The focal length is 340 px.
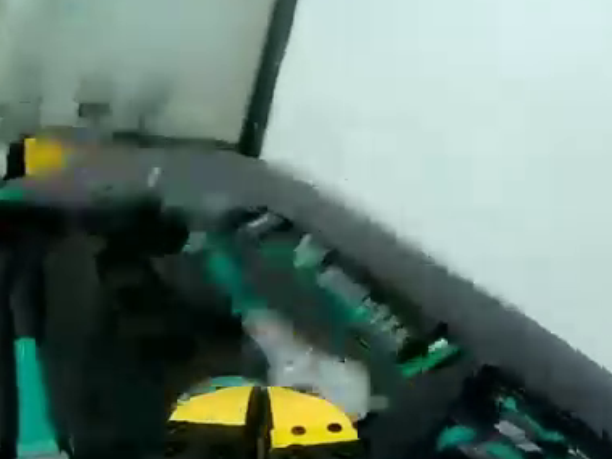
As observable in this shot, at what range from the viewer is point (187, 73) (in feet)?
2.383

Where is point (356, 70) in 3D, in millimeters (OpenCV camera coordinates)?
(114, -334, 663)

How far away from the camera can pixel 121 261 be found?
0.207 metres

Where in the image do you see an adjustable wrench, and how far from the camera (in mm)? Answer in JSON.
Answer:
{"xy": [292, 353], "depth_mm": 170}

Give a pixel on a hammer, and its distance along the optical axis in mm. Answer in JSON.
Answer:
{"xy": [26, 393], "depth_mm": 90}

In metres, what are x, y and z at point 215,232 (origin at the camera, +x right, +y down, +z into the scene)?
(-0.080, 0.003, 0.293)

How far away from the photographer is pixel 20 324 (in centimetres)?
12.1

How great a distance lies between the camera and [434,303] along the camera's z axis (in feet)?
0.892

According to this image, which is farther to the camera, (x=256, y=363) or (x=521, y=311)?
(x=521, y=311)

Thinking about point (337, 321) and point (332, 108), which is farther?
point (332, 108)

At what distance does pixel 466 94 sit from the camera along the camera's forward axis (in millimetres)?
479

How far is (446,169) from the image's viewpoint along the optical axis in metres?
0.524

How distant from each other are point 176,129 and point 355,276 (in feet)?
2.222

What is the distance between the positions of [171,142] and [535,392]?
0.848 m

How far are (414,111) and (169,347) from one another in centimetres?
55.7

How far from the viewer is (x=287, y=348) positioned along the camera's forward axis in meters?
0.173

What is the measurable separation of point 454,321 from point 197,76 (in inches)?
30.20

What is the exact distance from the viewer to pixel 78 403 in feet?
0.324

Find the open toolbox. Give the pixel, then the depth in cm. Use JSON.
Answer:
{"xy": [99, 327], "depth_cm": 14.3}

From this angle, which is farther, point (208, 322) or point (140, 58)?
point (140, 58)
